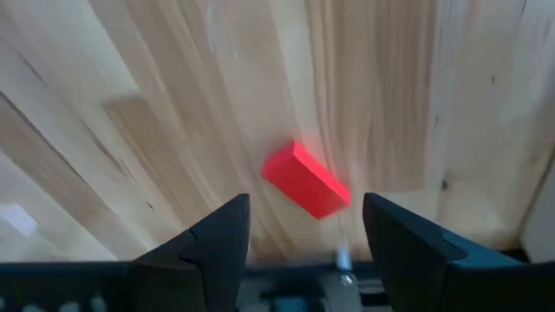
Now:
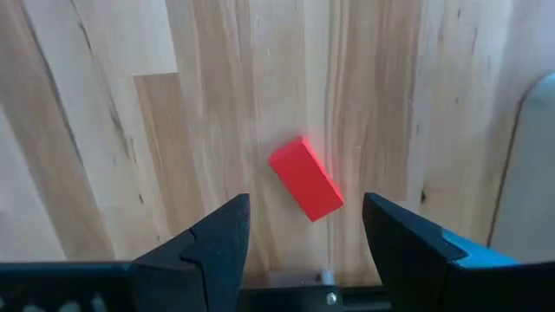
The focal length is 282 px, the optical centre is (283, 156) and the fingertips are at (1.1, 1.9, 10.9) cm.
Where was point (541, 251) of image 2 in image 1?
out of view
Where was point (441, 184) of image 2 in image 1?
[468, 171]
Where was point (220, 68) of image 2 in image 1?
[186, 83]
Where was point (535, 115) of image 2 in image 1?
out of view
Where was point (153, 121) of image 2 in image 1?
[136, 144]
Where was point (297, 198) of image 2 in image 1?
[297, 201]
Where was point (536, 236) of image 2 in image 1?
out of view
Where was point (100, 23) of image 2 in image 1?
[44, 58]
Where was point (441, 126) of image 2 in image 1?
[469, 112]
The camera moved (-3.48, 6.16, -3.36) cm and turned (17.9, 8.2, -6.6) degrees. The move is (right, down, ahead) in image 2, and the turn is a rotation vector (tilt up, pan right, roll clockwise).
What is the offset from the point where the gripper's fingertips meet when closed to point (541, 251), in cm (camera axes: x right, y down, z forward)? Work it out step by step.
Same point in image 1: out of view, so can't triangulate
Depth ≈ 19.7 cm
Right of the camera ≈ 18.3 cm
Down from the camera ≈ 6.7 cm
From the fingertips = (right, down, depth) − fingertips = (18.3, 6.7, 19.7) − (1.1, 1.9, 10.9) = (17.2, 4.8, 8.8) cm
If I closed now, would that point be between the fingertips? no
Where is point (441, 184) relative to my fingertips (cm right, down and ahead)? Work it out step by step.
Same point in image 1: (468, 171)
Lens distortion: small
With the camera's turn undone = (468, 171) rotated by (-17.9, -8.2, 6.6) degrees = (418, 278)
Disparity in y = 278 − 184 = 94 px
Pixels from centre = 278 − 156 = 122 px
Depth = (focal length × move down − pixels from centre × move ahead) ÷ disparity = (282 × 6.16 − 122 × (-3.36)) ÷ 94 = (1737.12 − (-409.92)) ÷ 94 = 2147.04 ÷ 94 = 22.8 cm
Right of the camera ≈ 12.9 cm
Down from the camera ≈ 2.3 cm
From the fingertips = (right, down, depth) − fingertips = (12.9, 2.3, 22.8) − (1.1, 1.9, 10.9) = (11.8, 0.4, 11.9) cm
If I closed now, would that point be between the fingertips? no
